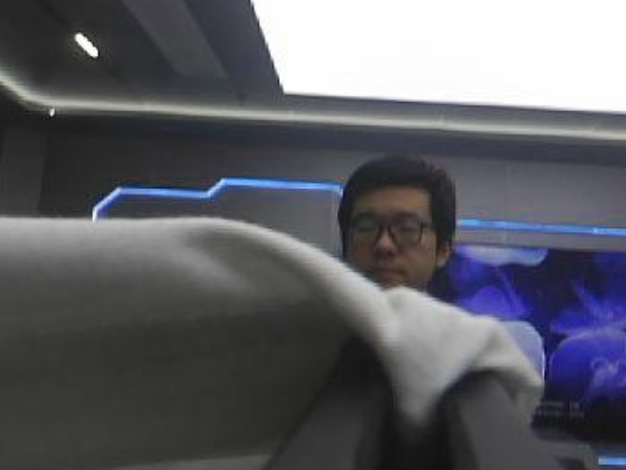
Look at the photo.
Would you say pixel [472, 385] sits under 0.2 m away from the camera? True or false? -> true
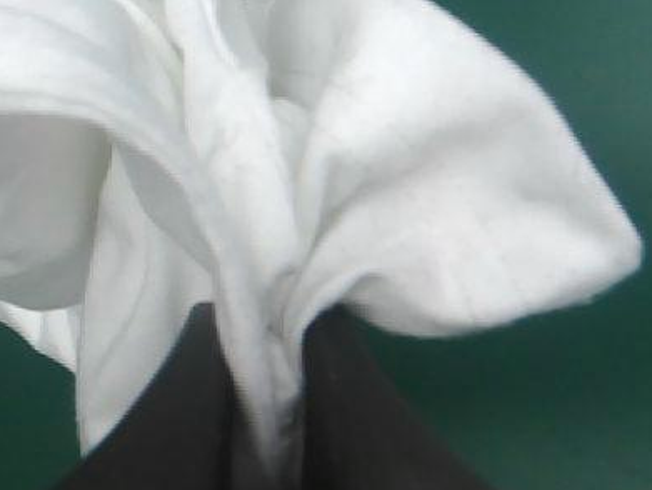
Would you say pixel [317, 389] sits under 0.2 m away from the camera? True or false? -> true
